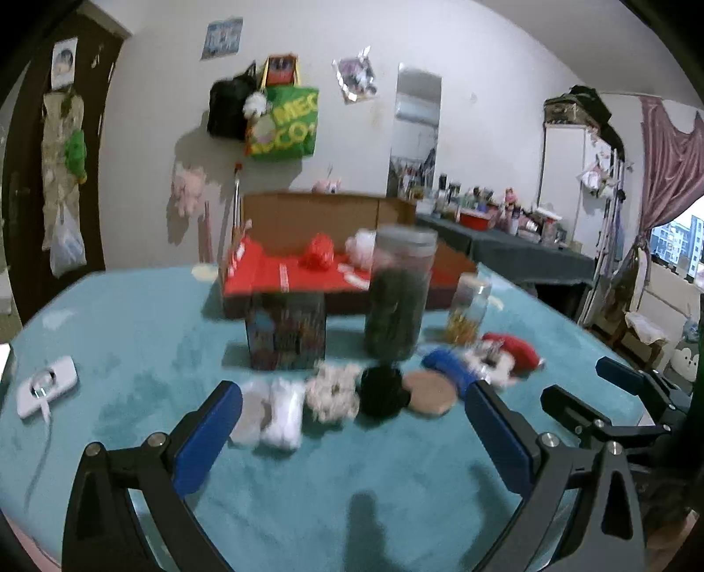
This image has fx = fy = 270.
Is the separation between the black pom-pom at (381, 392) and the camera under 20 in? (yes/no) yes
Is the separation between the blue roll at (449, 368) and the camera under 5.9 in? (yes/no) no
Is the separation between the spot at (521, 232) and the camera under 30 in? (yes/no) no
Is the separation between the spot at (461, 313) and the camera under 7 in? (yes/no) no
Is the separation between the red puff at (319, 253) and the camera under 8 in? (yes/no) no
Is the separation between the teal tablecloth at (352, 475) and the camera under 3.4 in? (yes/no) no
